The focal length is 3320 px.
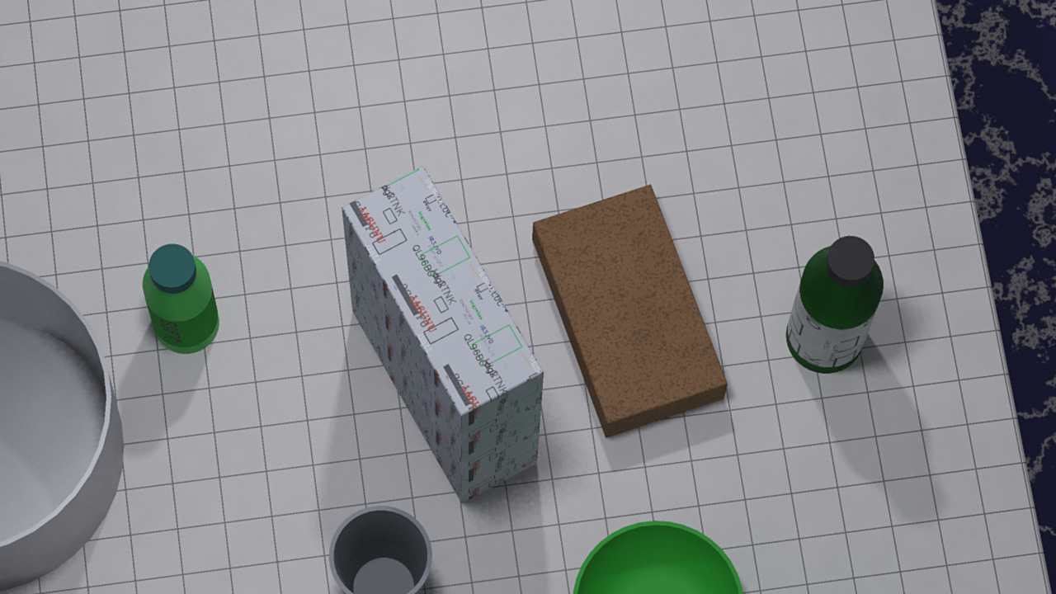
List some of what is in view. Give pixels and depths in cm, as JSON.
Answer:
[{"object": "box", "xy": [629, 310], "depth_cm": 223.4}]

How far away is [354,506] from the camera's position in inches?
87.58

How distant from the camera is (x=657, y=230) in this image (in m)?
2.252

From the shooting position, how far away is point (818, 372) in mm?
2259

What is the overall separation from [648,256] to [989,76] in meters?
0.998

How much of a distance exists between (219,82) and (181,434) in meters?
0.257

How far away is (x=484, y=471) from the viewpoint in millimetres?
2181

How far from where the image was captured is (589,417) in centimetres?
224.7

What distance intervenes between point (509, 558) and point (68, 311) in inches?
13.19

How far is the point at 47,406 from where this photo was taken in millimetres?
2239

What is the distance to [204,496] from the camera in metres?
2.225

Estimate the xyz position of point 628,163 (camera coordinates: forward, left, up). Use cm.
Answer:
(230.6, -7.0, 9.3)

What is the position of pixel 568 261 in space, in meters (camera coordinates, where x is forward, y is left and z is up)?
(2.244, -0.028, 0.024)

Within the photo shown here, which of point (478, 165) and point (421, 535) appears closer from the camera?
point (421, 535)

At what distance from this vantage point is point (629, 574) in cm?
220.8

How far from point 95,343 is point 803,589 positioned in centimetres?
49.6
